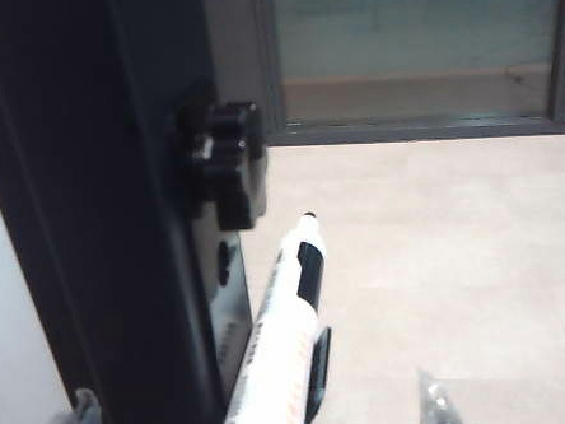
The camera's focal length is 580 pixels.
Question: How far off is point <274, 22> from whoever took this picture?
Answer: around 2.02m

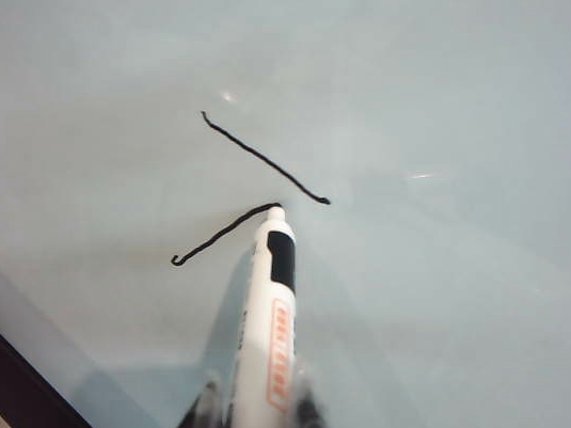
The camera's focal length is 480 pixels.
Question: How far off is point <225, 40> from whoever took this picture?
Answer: around 0.18m

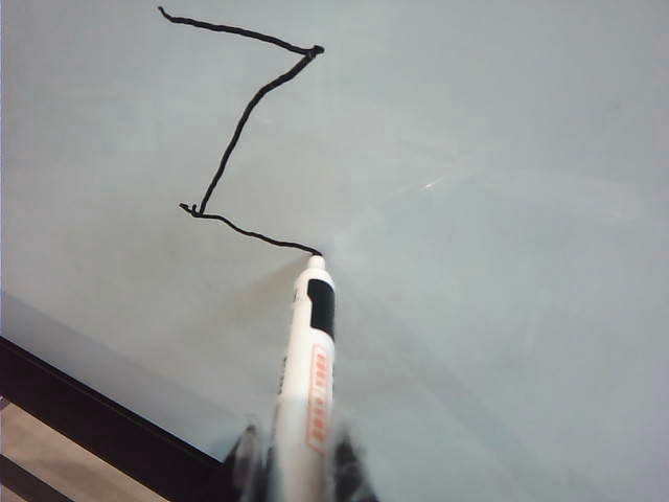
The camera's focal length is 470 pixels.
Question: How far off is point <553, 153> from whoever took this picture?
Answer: around 0.13m

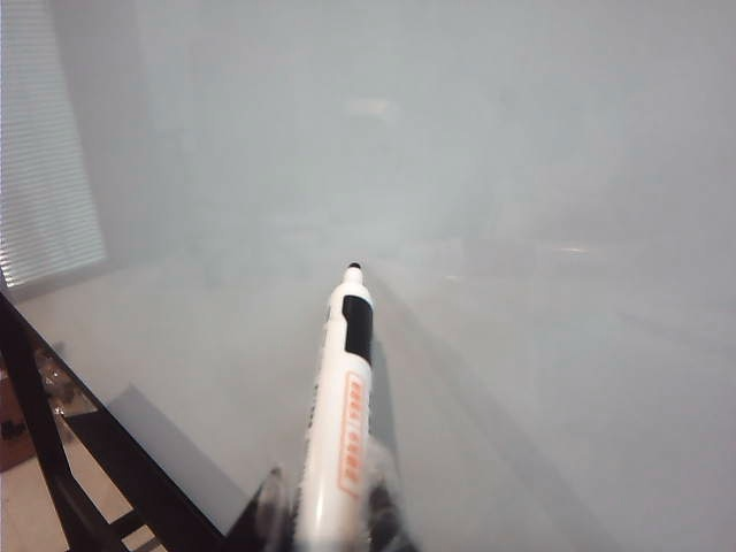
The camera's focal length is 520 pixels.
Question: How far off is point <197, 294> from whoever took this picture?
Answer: around 0.31m

